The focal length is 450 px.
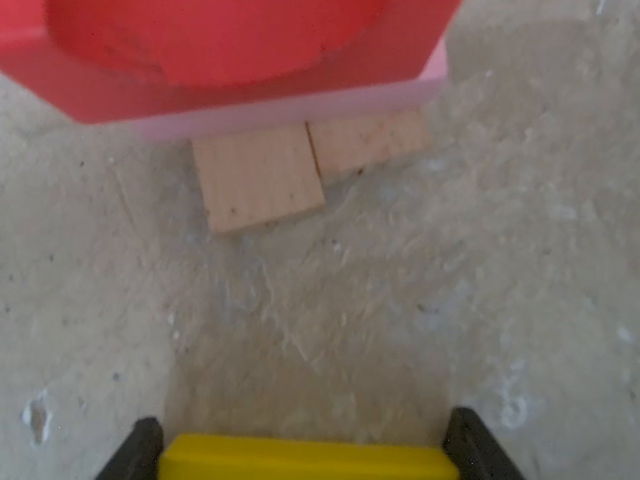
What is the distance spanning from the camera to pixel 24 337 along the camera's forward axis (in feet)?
0.343

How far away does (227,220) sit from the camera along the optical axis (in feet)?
0.305

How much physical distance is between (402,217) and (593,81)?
5.7 centimetres

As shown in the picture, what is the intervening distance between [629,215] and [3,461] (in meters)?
0.153

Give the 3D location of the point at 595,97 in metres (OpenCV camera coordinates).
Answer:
(0.066, -0.033, 0.111)

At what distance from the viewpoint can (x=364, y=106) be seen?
87 mm

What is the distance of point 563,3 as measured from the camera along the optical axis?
11.2cm

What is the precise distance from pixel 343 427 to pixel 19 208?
91mm

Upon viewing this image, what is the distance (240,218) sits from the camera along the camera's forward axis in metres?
0.093

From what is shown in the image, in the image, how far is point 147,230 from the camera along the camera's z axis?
10.7cm

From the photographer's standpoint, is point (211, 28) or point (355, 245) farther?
point (355, 245)

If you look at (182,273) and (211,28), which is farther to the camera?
(182,273)

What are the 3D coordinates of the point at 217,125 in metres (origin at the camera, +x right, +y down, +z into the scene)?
(-0.020, -0.021, 0.085)

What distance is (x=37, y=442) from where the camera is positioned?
10.4 cm

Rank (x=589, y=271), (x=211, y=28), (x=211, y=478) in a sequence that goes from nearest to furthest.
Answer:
1. (x=211, y=28)
2. (x=211, y=478)
3. (x=589, y=271)

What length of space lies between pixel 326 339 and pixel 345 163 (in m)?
0.038

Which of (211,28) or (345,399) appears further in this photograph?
(345,399)

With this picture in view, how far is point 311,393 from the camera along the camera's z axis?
4.16 inches

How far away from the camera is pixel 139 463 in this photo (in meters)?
0.085

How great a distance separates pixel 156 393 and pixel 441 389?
0.064m

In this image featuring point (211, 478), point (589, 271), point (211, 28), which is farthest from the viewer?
point (589, 271)

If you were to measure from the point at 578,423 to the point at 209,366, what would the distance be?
82 mm

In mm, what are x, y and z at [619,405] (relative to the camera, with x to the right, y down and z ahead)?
(65, 33, 107)
